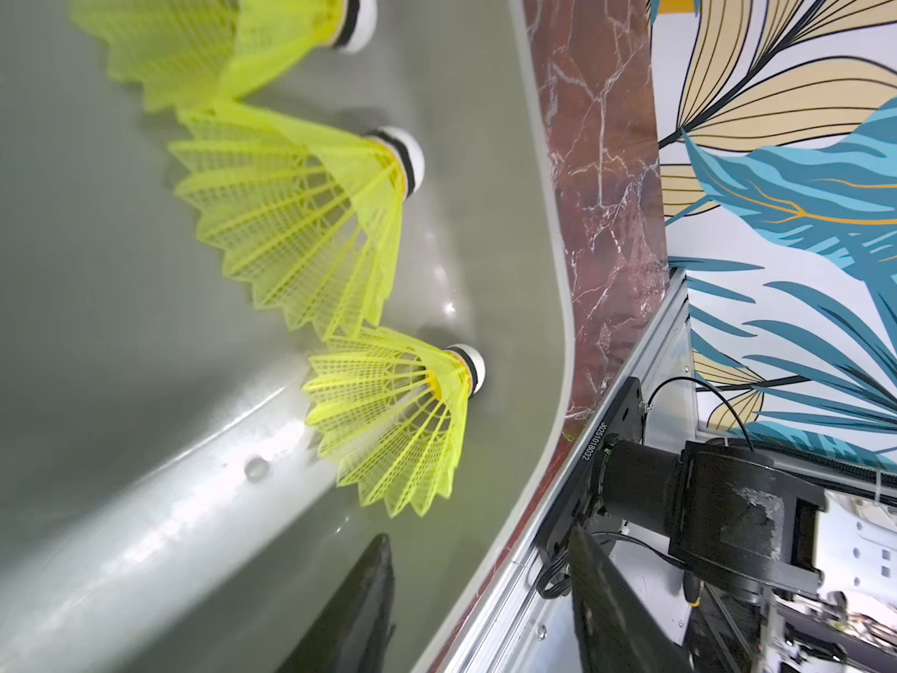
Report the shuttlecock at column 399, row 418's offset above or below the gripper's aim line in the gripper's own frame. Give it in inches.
down by 0.8 in
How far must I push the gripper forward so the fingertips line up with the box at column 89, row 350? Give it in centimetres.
2.6 cm
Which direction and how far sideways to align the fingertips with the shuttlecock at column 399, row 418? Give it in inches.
left by 1.5 in
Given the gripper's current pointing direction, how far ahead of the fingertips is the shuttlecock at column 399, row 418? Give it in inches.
2.9 in
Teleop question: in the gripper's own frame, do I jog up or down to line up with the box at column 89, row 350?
up
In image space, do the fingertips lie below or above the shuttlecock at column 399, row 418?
below
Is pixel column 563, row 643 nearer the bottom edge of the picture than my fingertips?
yes
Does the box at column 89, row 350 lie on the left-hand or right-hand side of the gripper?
left
